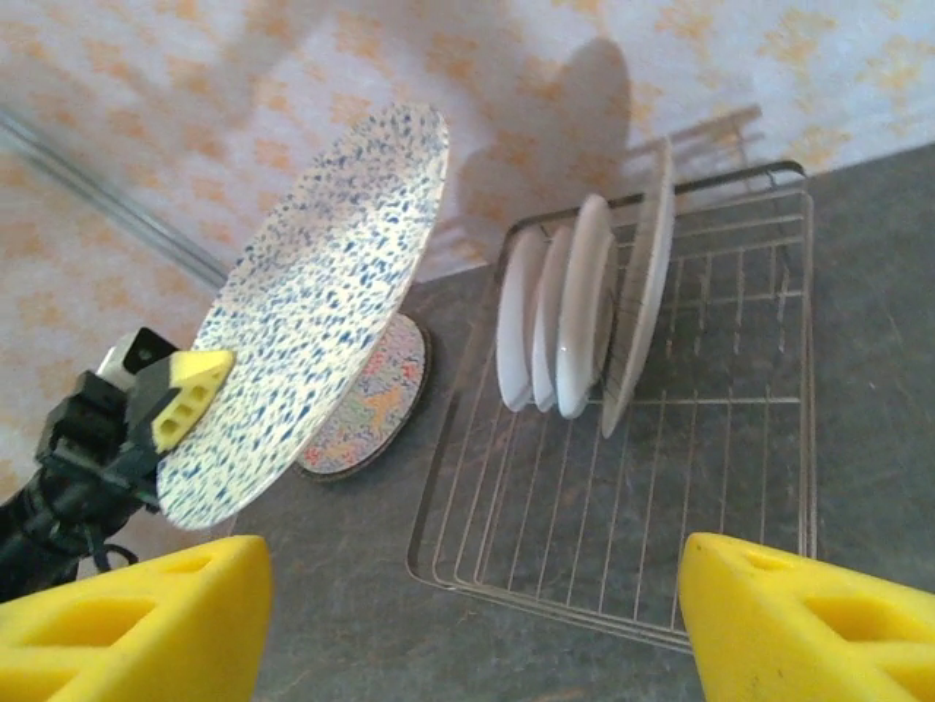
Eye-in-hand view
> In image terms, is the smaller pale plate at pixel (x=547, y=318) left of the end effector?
Nope.
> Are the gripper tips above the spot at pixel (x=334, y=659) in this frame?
Yep.
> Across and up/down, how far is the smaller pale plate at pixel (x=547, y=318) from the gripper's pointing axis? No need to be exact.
The gripper should go 61mm right and 117mm down.
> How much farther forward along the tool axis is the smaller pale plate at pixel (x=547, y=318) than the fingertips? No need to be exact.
374mm forward.
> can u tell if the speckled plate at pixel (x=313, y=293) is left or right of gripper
It's left for the speckled plate at pixel (x=313, y=293).
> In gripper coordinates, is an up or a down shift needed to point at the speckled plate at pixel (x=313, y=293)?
Go down.
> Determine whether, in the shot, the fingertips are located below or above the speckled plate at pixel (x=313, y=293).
The fingertips appear below the speckled plate at pixel (x=313, y=293) in the shot.
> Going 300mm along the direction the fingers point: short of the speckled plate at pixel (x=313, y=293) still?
Nope.
